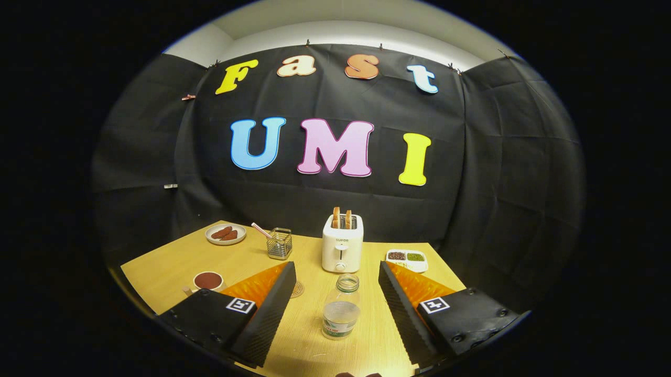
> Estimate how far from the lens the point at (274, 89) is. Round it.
About 71 cm.
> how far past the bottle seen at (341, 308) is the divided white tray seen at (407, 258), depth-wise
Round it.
Close to 35 cm.
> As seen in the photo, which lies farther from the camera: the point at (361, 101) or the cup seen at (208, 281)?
The point at (361, 101) is the more distant one.
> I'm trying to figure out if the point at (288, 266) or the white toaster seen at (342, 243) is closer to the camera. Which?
It's the point at (288, 266).
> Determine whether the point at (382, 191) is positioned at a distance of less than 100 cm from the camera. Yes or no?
Yes.
